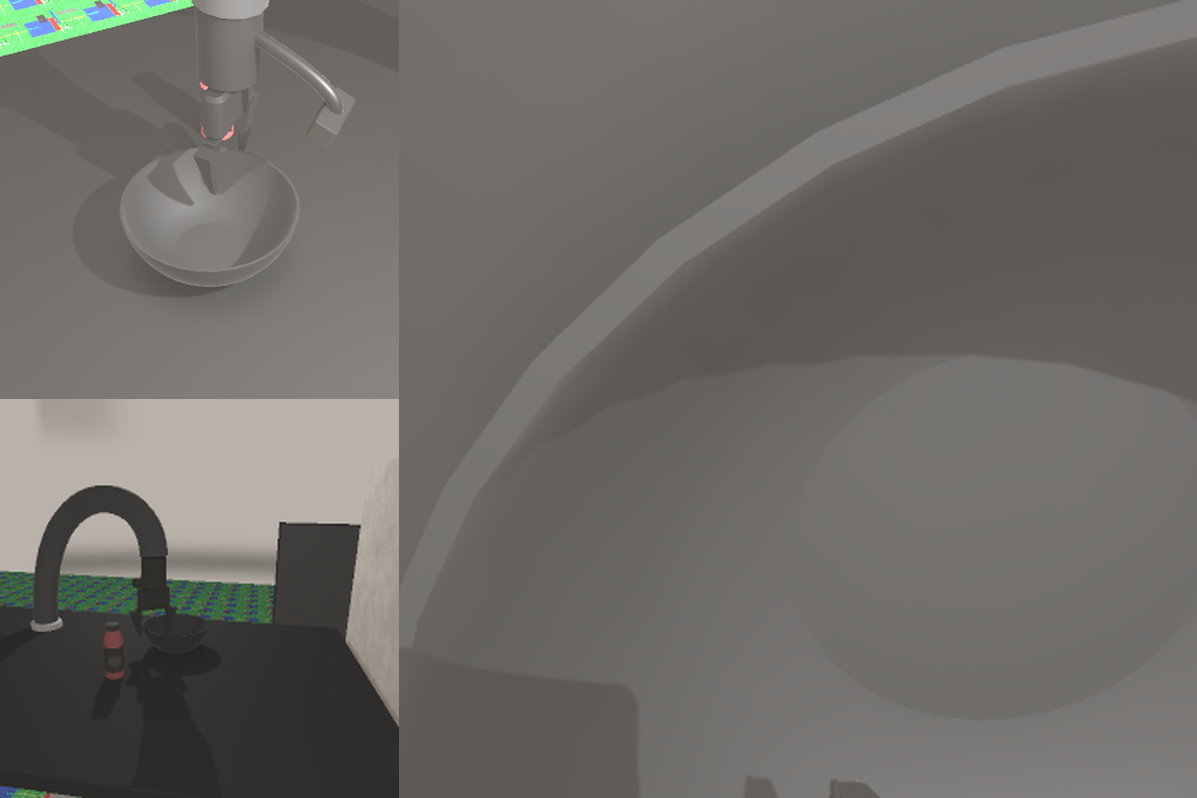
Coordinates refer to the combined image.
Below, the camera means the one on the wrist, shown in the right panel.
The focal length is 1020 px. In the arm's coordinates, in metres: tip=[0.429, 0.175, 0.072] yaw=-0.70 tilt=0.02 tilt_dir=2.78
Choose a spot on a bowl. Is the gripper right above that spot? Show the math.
Bowl: pixel (945, 457)
Where the gripper would land: (594, 679)
Gap right in the picture ~ 0.056 m
Gap up in the picture ~ 0.028 m
Picture right, in the arm's axes = (cos(yaw), sin(yaw)) = (cos(-0.70), sin(-0.70)) = (0.765, -0.644)
Picture up, in the arm's axes = (-sin(yaw), cos(yaw)) = (0.644, 0.765)
Move = gap right * picture right + gap up * picture up = 0.056 * (0.765, -0.644) + 0.028 * (0.644, 0.765) = (0.061, -0.015) m
Goal = tip + move = (0.429, 0.175) + (0.061, -0.015) = (0.490, 0.160) m
Distance to move = sqrt(0.061**2 + (-0.015)**2) = 0.063 m
Lined up (within 0.02 m)? 0.063 >= 0.02, so no
